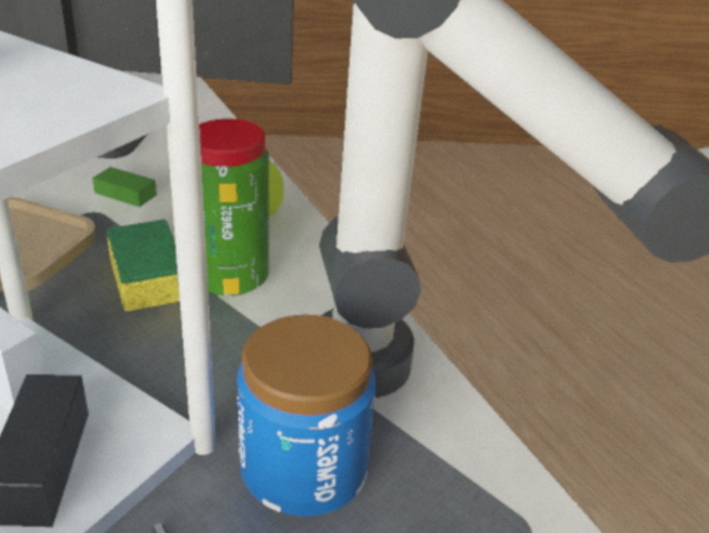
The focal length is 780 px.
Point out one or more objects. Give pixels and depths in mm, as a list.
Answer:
- jar (304, 413): 448 mm

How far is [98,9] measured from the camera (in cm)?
86.6

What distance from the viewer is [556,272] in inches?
88.26

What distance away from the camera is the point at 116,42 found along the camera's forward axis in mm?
886

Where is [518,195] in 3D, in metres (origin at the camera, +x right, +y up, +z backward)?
(0.528, 0.232, -2.595)

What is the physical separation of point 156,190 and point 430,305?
1340 millimetres

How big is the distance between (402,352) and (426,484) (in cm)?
9.8

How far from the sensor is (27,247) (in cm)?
72.1

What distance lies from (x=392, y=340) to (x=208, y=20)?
1.530ft

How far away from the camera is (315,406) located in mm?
446

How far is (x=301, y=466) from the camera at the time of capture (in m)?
0.469

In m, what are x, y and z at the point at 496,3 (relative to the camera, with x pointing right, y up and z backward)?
(0.079, 0.148, -0.445)

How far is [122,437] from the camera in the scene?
0.524 metres

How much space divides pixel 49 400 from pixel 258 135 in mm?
263

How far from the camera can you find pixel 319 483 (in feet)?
1.572
